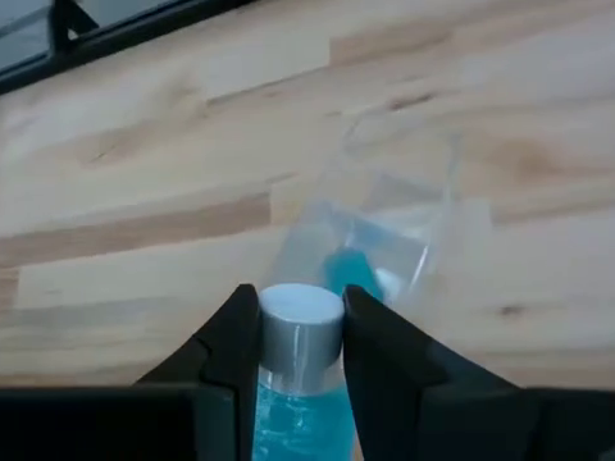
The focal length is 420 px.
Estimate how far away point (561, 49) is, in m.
0.273
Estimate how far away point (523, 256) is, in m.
0.248
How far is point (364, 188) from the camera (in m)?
0.299
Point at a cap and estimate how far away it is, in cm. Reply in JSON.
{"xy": [301, 307], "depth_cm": 9.8}
